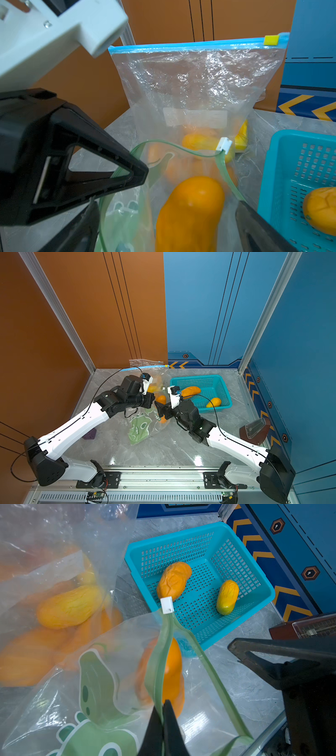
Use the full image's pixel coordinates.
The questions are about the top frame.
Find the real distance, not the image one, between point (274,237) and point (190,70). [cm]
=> ~20.7 centimeters.
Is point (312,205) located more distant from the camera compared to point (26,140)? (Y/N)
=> Y.
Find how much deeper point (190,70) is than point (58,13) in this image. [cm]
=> ~15.7 centimeters.
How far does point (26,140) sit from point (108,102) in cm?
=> ~69.8 centimeters.
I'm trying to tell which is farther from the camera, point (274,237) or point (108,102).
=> Point (108,102).
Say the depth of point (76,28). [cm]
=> ~8.1 centimeters.
